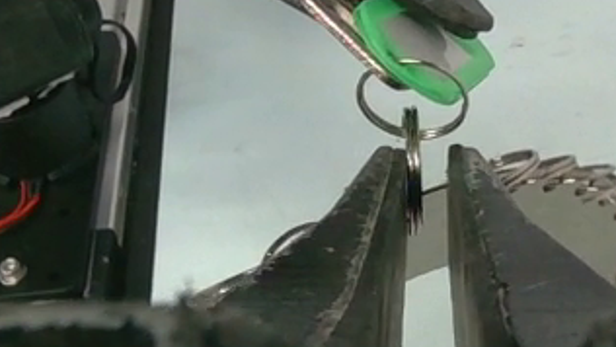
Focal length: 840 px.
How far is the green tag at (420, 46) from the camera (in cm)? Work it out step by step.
True size ≈ 1.2 cm
Edge pixels: (403, 83), (431, 23)
Apparent size = √((431 - 403)² + (83 - 23)²) = 66 px
Depth = focal length × true size / apparent size = 840 × 1.2 / 66 = 15.3 cm
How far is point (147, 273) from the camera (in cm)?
45.9
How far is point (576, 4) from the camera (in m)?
0.626
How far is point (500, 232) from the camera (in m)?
0.101
